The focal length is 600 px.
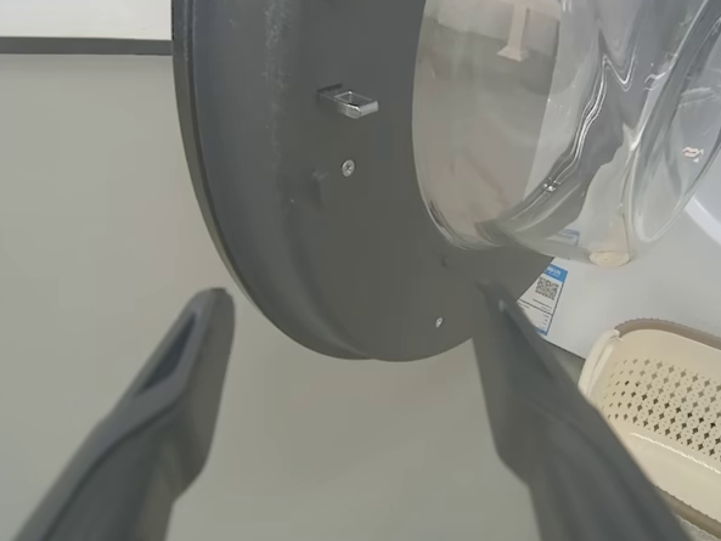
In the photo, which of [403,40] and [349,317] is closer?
[403,40]

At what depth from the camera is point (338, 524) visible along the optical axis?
1.934 feet

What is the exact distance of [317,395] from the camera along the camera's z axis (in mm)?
703

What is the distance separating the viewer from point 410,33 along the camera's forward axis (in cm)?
22.2

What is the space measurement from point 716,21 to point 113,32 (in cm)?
148.6

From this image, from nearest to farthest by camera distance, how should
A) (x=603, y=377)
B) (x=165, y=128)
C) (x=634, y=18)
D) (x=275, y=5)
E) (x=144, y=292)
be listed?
(x=275, y=5)
(x=634, y=18)
(x=603, y=377)
(x=144, y=292)
(x=165, y=128)

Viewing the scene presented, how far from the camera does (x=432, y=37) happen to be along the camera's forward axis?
24.0 centimetres

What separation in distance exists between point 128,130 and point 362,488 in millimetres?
864

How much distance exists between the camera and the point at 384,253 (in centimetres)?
28.1

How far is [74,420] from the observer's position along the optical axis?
2.125 feet

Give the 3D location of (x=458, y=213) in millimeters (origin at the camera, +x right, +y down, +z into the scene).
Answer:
(51, -29, 308)

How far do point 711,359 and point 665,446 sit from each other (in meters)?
0.121

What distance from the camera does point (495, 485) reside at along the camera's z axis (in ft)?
2.060

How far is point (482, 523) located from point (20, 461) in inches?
17.88

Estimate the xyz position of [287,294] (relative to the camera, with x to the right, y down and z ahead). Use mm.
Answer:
(-31, 10, 260)

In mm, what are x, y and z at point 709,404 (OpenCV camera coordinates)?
(364, 139, 635)

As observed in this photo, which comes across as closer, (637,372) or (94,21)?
(637,372)

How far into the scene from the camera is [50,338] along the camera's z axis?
74.1 cm

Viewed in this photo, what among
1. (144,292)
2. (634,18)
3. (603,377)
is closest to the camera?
(634,18)

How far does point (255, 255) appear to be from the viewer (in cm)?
24.4

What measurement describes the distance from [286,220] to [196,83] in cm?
6.0

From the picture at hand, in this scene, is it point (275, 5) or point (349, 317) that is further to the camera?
point (349, 317)

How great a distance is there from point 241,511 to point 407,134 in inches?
18.20
